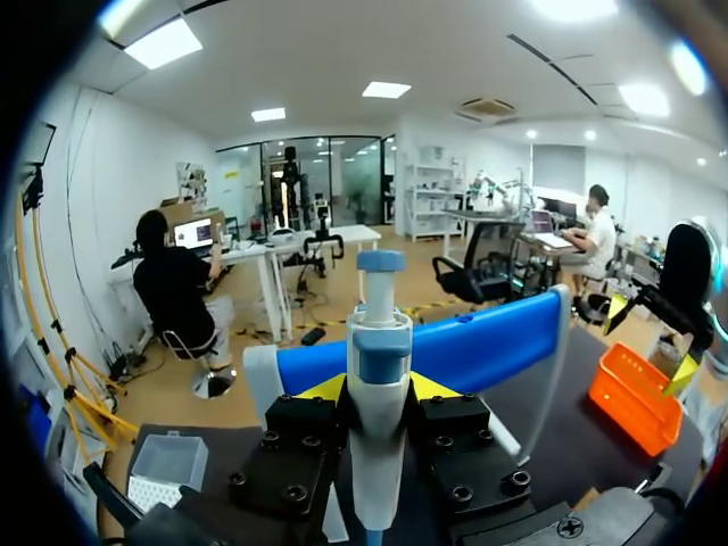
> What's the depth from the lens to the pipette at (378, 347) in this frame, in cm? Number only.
9
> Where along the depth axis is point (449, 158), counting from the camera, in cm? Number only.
427
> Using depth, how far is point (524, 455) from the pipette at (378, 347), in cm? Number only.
36
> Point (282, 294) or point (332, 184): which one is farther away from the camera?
point (332, 184)
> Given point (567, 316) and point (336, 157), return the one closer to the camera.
point (567, 316)
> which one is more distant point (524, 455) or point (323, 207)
point (323, 207)
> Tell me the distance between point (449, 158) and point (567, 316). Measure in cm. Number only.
500
